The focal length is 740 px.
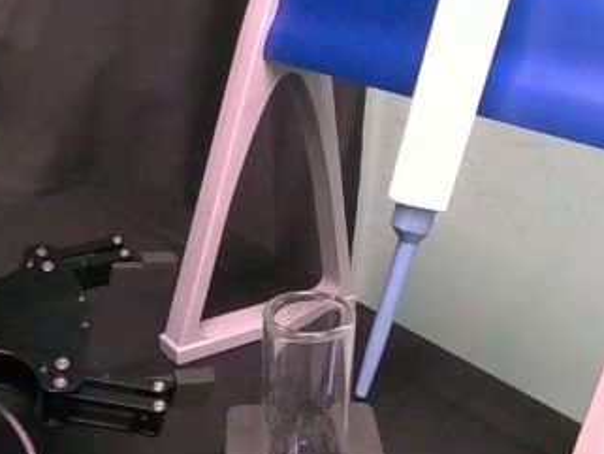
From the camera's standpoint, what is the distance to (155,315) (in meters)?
0.55

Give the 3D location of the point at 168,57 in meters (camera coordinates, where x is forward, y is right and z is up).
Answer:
(0.777, -0.143, 0.181)

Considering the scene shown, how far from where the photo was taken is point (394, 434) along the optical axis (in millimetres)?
465

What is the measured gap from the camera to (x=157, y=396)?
31.9 centimetres

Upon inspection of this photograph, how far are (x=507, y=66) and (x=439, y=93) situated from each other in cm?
3.4

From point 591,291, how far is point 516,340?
0.12 meters

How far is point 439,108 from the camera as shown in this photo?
1.082 ft

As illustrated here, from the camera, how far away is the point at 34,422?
428 millimetres

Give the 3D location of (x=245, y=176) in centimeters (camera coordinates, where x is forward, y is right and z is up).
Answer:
(92.2, -7.1, 6.4)

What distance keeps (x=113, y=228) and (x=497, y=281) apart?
46.1cm

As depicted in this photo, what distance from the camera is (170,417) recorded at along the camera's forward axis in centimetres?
45.2

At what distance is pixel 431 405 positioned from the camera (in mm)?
495

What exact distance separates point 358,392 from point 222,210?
16.2 cm

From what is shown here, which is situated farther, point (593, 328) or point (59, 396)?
point (593, 328)

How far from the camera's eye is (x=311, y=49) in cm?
42.9

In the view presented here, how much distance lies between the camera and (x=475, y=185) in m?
0.88

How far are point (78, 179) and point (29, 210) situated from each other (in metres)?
0.07

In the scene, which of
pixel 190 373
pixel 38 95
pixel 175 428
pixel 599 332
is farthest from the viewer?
pixel 599 332

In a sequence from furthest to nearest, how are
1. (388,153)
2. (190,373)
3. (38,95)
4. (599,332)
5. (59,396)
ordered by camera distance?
(388,153)
(599,332)
(38,95)
(190,373)
(59,396)

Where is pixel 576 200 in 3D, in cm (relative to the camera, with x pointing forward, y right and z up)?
(79.7, 28.6, 2.8)

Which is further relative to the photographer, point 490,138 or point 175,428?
point 490,138

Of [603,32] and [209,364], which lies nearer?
[603,32]

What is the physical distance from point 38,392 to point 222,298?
11.92 inches
